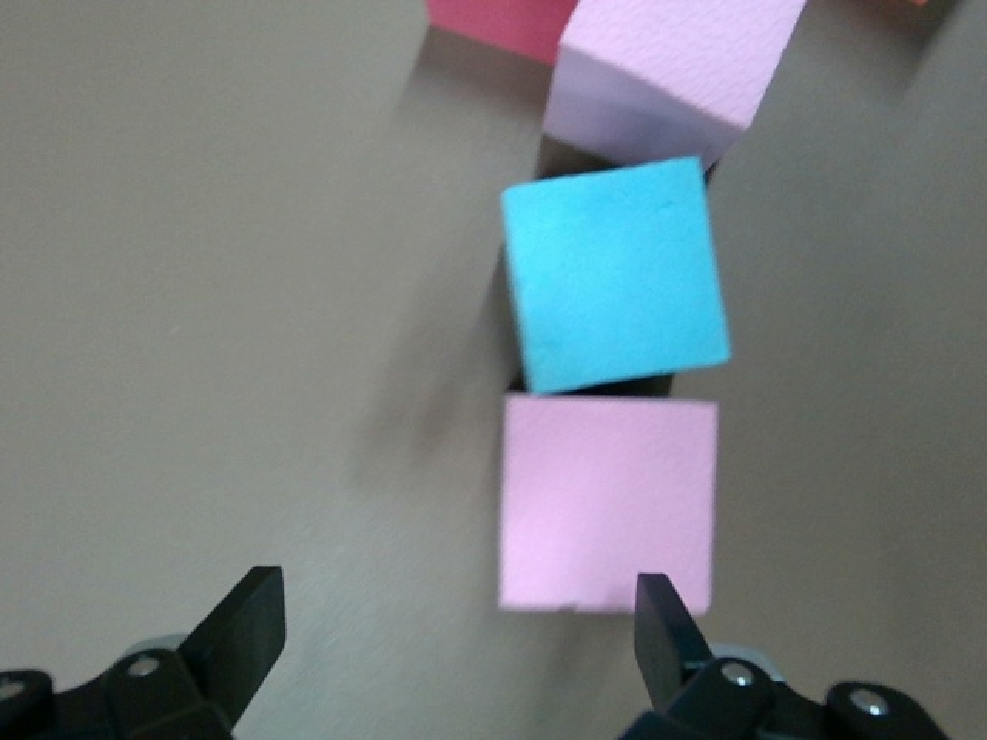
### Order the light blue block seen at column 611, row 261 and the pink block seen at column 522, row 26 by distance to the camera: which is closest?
That would be the light blue block.

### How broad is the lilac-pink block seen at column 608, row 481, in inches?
Just about 2.4 in.

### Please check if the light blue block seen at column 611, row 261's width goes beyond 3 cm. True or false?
true

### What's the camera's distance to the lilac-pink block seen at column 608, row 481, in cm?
Roughly 17.0 cm.

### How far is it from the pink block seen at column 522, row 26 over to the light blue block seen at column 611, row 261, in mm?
Somewhere around 105 mm.

